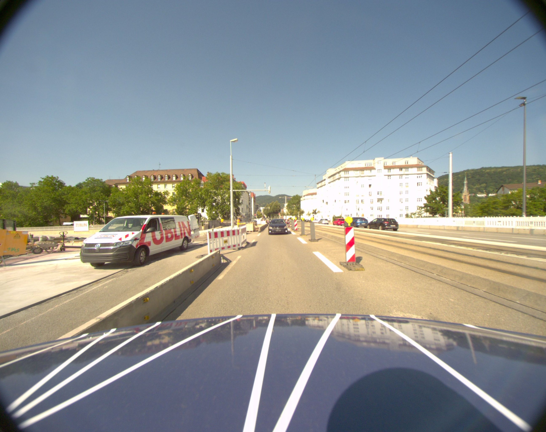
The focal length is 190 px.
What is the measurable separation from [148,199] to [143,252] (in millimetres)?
61385

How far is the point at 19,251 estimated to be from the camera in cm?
805

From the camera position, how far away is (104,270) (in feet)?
23.8

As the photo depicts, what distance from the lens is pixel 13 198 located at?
63421 mm

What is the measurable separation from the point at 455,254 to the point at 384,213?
238 ft

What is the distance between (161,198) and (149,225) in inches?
2565

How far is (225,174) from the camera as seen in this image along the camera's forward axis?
58271 millimetres

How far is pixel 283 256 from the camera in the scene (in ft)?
26.6

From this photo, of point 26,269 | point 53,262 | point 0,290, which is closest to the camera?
point 0,290

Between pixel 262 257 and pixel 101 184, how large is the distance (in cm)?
8060

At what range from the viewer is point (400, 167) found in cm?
6927

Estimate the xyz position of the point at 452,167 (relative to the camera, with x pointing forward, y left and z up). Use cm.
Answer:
(2472, -2302, 655)

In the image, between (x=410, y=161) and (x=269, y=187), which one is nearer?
(x=269, y=187)

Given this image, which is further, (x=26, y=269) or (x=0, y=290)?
(x=26, y=269)

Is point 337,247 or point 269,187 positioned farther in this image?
point 269,187

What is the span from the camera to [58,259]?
32.8 ft

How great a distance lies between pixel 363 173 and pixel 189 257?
7573 centimetres

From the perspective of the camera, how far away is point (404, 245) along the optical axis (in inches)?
367

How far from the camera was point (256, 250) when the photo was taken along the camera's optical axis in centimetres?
973

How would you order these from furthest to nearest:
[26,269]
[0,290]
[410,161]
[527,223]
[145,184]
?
[410,161] → [145,184] → [527,223] → [26,269] → [0,290]

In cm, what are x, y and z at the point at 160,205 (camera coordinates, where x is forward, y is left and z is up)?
(6298, 3729, 421)

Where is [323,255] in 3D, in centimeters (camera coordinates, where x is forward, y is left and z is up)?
(791, -205, -156)

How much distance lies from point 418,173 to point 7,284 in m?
88.2
